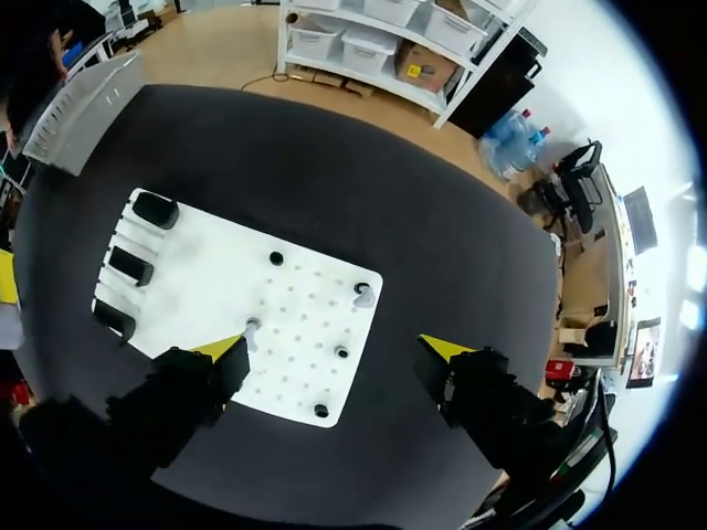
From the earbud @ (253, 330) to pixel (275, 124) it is 0.232m.
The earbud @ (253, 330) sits 0.173m from the camera.
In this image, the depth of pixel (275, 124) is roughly 0.243m.
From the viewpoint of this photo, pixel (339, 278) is 0.211m away.
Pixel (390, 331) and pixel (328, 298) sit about 0.069m from each other.
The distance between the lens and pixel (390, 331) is 0.214m.
